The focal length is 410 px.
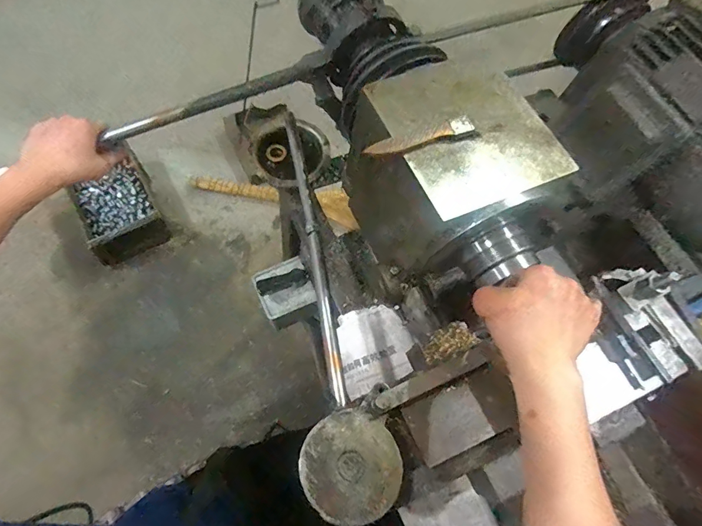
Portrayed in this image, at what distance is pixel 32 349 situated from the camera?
3.932ft

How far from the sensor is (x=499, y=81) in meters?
0.452

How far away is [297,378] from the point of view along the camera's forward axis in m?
1.244

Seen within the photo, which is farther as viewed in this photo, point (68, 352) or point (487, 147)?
point (68, 352)

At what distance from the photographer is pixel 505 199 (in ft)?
1.308

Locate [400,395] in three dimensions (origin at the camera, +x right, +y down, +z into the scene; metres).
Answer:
(0.050, 0.139, 0.436)

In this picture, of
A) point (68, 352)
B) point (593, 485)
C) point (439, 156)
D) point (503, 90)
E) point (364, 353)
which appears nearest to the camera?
point (593, 485)

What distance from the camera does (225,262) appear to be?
1418 mm

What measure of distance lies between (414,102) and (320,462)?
37.7cm

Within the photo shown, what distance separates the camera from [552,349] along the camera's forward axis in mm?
335

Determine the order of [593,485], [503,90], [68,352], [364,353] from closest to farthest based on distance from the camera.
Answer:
[593,485]
[503,90]
[364,353]
[68,352]

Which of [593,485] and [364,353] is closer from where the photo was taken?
[593,485]

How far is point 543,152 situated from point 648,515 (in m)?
0.403

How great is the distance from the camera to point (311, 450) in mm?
413

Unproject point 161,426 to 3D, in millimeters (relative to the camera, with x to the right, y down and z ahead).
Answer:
(-578, 500, 1208)

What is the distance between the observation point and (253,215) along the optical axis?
1478 millimetres

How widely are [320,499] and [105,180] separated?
53.86 inches

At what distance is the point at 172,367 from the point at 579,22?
1.313 metres

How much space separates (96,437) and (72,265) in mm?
563

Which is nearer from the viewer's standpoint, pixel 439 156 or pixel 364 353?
pixel 439 156

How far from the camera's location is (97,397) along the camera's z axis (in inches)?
47.92

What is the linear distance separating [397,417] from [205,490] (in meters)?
0.275

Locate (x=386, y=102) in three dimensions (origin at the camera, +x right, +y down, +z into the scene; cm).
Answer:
(3.5, -16.5, 42.8)
